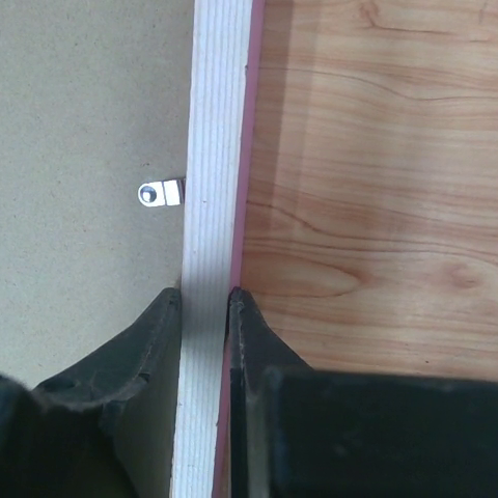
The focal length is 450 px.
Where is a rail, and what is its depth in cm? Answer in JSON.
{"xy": [216, 135], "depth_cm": 13.4}
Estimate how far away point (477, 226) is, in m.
0.132
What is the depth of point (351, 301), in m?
0.148
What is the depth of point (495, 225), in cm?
13.1
